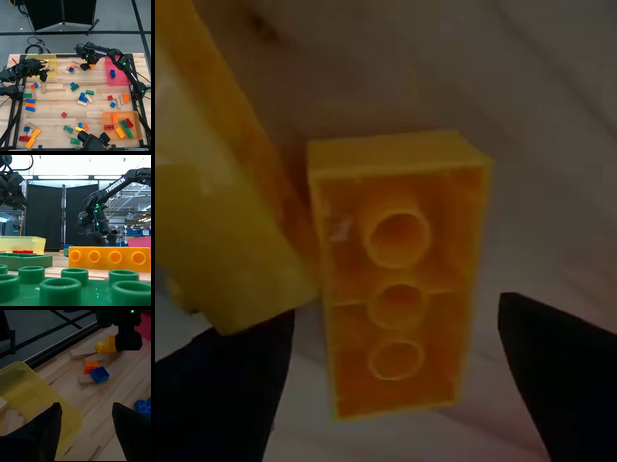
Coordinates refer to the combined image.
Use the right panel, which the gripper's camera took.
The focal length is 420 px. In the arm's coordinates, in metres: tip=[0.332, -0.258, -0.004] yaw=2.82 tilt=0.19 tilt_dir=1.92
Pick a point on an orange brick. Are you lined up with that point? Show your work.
Orange brick: pixel (395, 276)
Where the gripper would land: (400, 303)
Gap right in the image ≈ -0.006 m
Gap up in the image ≈ 0.023 m
Image right, in the arm's axes = (cos(yaw), sin(yaw)) = (cos(2.82), sin(2.82)) = (-0.949, 0.316)
Image up, in the arm's axes = (-sin(yaw), cos(yaw)) = (-0.316, -0.949)
Move = gap right × image right + gap up × image up = -0.006 × (-0.949, 0.316) + 0.023 × (-0.316, -0.949) = (-0.002, -0.024) m
Goal = tip + move = (0.332, -0.258) + (-0.002, -0.024) = (0.330, -0.282) m
Distance to move = √((-0.002)² + (-0.024)²) = 0.024 m
Lined up (within 0.02 m)? 0.024 ≥ 0.02, so no
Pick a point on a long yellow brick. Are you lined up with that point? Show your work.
Long yellow brick: pixel (202, 193)
Where the gripper would land: (400, 303)
Gap right in the image ≈ -0.035 m
Gap up in the image ≈ 0.046 m
Image right, in the arm's axes = (cos(yaw), sin(yaw)) = (cos(2.82), sin(2.82)) = (-0.949, 0.316)
Image up, in the arm's axes = (-sin(yaw), cos(yaw)) = (-0.316, -0.949)
Move = gap right × image right + gap up × image up = -0.035 × (-0.949, 0.316) + 0.046 × (-0.316, -0.949) = (0.019, -0.055) m
Goal = tip + move = (0.332, -0.258) + (0.019, -0.055) = (0.351, -0.313) m
Distance to move = √(0.019² + (-0.055)²) = 0.058 m
Lined up (within 0.02 m)? 0.058 ≥ 0.02, so no
